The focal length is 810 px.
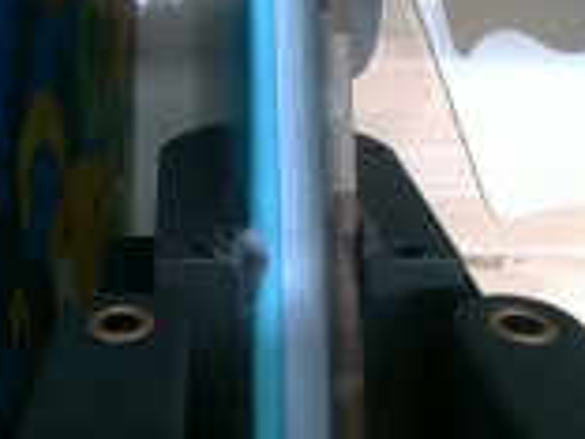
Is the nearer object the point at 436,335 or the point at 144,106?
the point at 436,335

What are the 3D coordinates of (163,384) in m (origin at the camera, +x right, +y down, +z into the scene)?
(-0.010, 0.013, 0.066)

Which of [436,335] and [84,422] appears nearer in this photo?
[84,422]

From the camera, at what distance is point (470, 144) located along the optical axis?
359 mm

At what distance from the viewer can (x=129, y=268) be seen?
0.091 metres

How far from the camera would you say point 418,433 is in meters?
0.084

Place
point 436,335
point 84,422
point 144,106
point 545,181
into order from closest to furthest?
1. point 84,422
2. point 436,335
3. point 144,106
4. point 545,181

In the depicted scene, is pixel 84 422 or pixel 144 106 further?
pixel 144 106

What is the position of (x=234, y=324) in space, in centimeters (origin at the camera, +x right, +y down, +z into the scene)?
(-0.6, 1.0, 7.8)

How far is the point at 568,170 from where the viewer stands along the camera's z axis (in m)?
0.368

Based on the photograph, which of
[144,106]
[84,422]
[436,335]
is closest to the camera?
[84,422]

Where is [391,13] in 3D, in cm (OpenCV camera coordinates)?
(4.3, -9.2, 36.2)

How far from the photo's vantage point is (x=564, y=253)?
36.2 centimetres

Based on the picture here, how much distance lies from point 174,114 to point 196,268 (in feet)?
0.856

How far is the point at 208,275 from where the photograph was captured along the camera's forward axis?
0.078 metres

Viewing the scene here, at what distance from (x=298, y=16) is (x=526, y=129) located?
303 mm

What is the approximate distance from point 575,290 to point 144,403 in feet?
1.064

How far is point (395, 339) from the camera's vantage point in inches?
3.24

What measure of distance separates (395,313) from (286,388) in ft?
0.044

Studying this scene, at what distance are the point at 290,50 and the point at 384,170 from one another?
0.024 metres

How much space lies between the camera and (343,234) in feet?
0.258

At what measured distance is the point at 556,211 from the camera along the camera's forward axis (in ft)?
1.195

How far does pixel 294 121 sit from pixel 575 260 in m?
0.307
